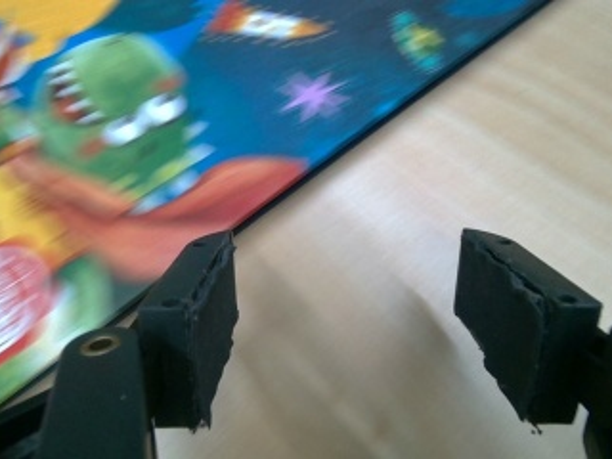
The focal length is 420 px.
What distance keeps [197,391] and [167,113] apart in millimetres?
109

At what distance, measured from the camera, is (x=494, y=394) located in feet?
0.348

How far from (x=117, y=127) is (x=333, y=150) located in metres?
0.075

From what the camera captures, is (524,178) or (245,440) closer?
(245,440)

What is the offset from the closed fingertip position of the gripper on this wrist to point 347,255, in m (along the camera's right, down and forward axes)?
(0.002, 0.001, 0.011)

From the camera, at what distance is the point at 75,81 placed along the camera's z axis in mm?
154

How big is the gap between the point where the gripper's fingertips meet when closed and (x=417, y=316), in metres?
0.028

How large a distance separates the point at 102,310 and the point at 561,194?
0.144 metres

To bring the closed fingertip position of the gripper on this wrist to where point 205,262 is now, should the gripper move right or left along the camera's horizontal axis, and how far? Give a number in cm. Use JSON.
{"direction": "left", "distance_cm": 2.9}

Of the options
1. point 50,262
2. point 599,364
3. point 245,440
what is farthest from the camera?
point 50,262

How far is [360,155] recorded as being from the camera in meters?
0.139

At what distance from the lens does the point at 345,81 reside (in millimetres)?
152

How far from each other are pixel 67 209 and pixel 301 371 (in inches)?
3.47

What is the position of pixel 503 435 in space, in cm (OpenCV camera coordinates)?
(4.9, 5.1, 10.2)

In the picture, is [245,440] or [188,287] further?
[245,440]

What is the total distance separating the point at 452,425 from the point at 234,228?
8.0cm

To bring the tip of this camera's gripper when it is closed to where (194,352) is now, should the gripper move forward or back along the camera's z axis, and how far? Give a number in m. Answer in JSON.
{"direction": "back", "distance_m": 0.048}

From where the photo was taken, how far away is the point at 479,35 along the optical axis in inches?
6.37

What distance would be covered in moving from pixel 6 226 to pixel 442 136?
0.143 m

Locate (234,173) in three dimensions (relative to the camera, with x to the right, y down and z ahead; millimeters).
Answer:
(-23, -18, 136)

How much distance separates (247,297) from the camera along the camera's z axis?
11.8cm

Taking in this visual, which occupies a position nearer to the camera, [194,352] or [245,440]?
[194,352]

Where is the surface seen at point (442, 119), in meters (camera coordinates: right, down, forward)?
(0.048, -0.039, 0.145)

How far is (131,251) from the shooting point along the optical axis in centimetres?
12.4

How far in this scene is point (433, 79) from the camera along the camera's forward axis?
15.3 centimetres

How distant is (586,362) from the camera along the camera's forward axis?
6.3 cm

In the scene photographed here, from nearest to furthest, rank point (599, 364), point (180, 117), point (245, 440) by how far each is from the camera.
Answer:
point (599, 364)
point (245, 440)
point (180, 117)
